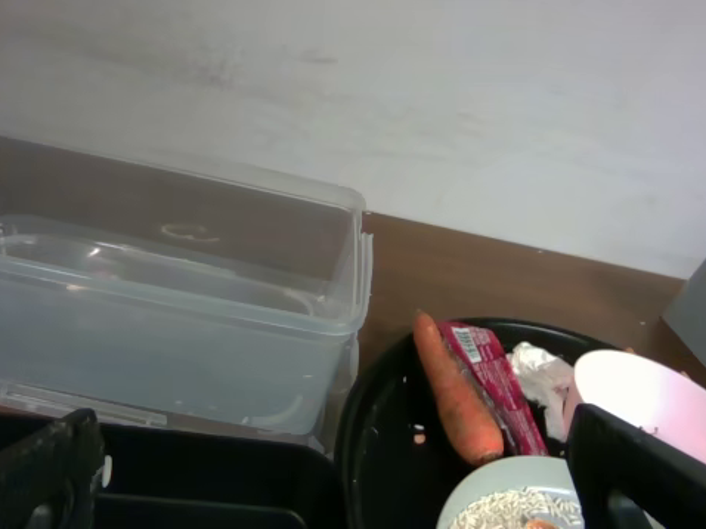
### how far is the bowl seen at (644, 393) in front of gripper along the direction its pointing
8 inches.

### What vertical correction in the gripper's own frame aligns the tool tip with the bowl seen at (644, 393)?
Down 7 inches.

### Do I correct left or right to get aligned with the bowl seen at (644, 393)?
Right.

